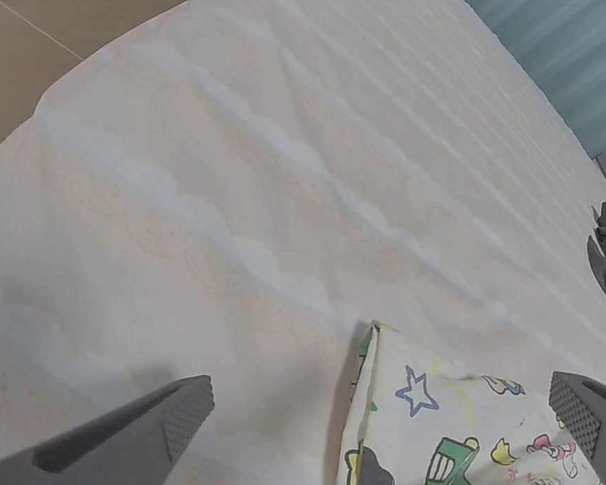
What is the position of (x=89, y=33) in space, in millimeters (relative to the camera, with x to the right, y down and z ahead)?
(-469, -417, 647)

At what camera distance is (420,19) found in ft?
1.66

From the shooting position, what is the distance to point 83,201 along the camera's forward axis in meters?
0.14

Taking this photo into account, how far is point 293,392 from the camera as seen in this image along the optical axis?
15.2 cm

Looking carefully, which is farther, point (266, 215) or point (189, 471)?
point (266, 215)

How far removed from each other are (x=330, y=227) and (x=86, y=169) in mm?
127

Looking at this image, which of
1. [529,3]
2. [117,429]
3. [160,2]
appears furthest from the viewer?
[529,3]

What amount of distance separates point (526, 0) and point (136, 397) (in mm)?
1624

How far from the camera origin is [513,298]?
0.29 m

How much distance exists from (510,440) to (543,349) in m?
0.16

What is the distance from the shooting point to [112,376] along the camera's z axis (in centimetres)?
11.7

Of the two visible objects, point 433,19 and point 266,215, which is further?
point 433,19

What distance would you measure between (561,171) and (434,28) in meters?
0.44

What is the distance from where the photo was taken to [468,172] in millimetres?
345

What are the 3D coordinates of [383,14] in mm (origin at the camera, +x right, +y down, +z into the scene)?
(97, -303, 414)

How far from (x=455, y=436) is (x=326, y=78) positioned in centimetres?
26.0

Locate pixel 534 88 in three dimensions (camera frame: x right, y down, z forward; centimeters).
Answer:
(75.5, -51.0, 96.9)

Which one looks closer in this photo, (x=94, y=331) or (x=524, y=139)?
(x=94, y=331)

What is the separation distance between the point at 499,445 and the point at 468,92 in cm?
47.2

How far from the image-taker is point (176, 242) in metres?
0.15

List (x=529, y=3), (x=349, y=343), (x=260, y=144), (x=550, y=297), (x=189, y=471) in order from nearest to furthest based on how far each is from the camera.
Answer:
1. (x=189, y=471)
2. (x=349, y=343)
3. (x=260, y=144)
4. (x=550, y=297)
5. (x=529, y=3)

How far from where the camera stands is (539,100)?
3.036 feet

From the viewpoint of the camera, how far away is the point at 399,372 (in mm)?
173
